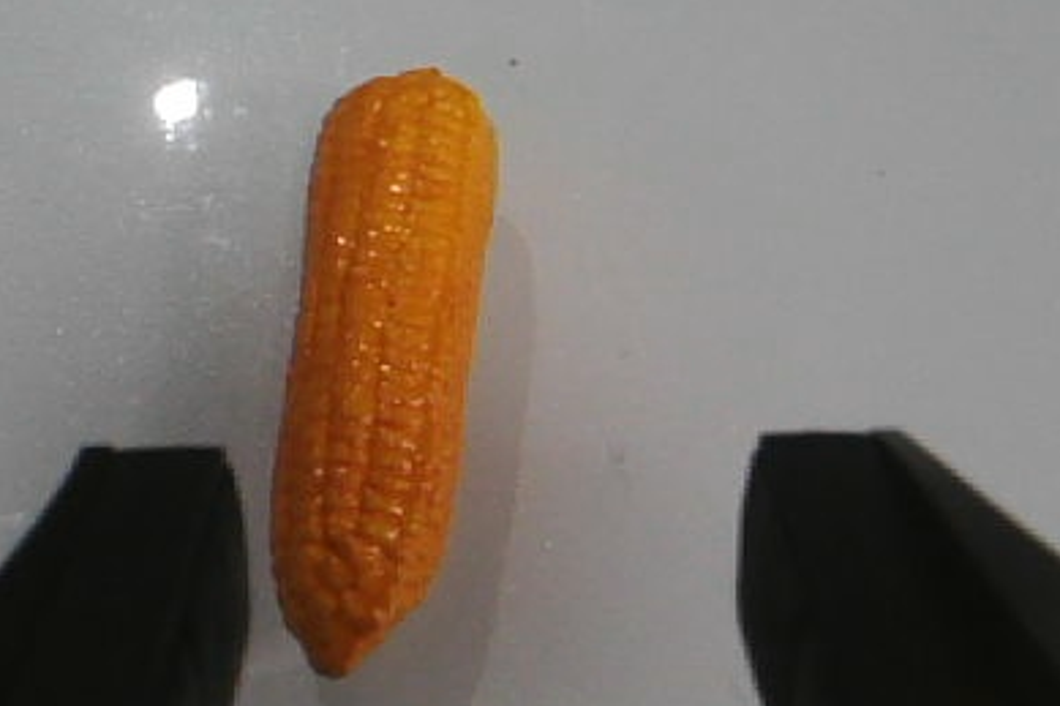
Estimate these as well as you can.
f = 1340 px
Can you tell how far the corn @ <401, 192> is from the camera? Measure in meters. 0.299 m
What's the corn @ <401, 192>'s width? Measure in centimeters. 3.8 cm
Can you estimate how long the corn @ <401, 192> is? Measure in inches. 5.2 in
